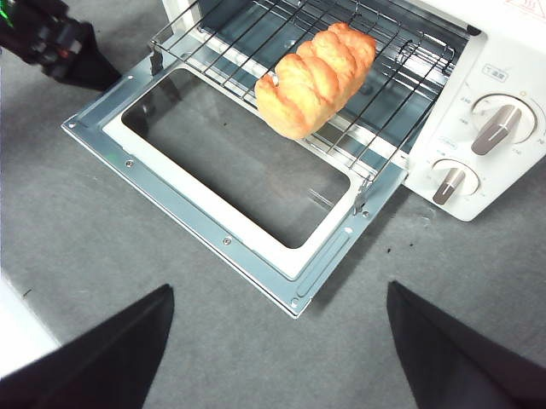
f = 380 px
### Wrist camera view: which way, up or down, to aim the gripper at the bread at 319,77?
Seen from the hand camera, aiming at the bread at 319,77 calls for a shift up.

### For alignment with the bread at 319,77, what lateral step should the arm take?
I need to move sideways to line up with the bread at 319,77, and the move is 3.0 cm right.

### How do I reposition the tool tip sideways and up or down so it's aimed at the oven at 444,121?
For the TCP to aim directly at the oven at 444,121, the required in-plane correction is 11.2 cm right and 2.9 cm up.

### Along the approach direction, how far is the oven at 444,121 past the fingertips?
For the fingertips to be even with the oven at 444,121, the arm must advance 16.3 cm.

